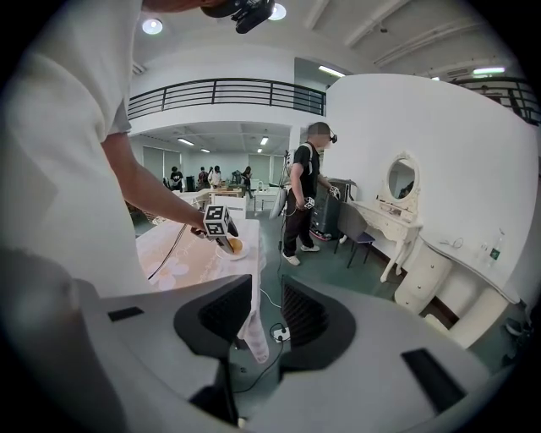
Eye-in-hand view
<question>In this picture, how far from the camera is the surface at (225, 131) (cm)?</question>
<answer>about 385.5 cm</answer>
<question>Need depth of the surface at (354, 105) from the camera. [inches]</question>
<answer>about 74.8 in</answer>
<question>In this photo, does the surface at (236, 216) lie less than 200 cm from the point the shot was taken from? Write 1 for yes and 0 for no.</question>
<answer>1</answer>
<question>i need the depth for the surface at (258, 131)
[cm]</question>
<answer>about 402.5 cm</answer>
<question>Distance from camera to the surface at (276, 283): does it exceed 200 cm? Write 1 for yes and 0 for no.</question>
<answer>0</answer>
